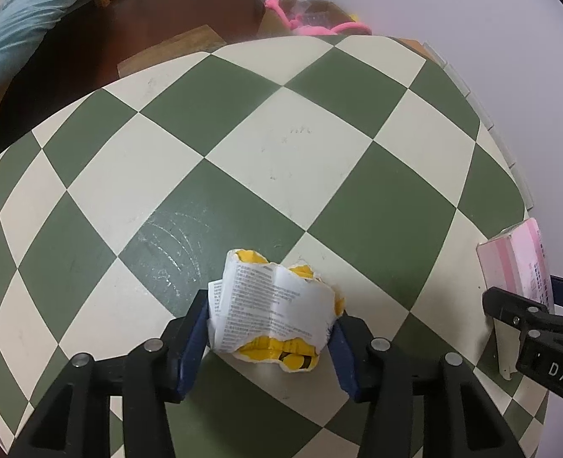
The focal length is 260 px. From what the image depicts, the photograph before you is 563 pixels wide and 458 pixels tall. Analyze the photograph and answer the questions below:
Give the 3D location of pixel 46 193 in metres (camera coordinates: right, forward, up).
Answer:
(-0.175, 0.131, 0.026)

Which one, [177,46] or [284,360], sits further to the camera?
[177,46]

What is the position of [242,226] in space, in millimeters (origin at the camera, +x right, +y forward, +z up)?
(-20, 132, 1)

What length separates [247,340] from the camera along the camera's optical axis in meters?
0.093

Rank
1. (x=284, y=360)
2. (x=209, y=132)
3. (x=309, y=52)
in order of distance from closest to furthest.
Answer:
(x=284, y=360) → (x=209, y=132) → (x=309, y=52)

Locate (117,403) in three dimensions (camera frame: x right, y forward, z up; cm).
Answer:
(-9.1, 9.9, -10.0)

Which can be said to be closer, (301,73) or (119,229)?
(119,229)

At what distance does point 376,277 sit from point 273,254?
56 millimetres

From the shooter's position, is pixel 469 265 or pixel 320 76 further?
pixel 320 76

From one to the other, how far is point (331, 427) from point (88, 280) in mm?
159

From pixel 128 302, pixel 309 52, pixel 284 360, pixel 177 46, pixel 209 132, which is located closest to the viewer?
pixel 284 360

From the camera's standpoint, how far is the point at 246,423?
0.103 meters

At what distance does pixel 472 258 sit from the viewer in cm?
13.4

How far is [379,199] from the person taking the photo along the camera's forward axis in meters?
0.141

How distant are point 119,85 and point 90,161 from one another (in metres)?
0.077

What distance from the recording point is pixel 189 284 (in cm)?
12.3

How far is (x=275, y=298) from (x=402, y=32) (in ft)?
2.270

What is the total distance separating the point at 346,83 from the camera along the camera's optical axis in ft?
0.547

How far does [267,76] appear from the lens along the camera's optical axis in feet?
0.539

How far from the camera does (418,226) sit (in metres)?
0.138

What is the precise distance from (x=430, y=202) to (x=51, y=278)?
0.824ft

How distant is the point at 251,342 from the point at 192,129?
0.129m

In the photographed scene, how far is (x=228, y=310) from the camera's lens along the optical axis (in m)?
0.094
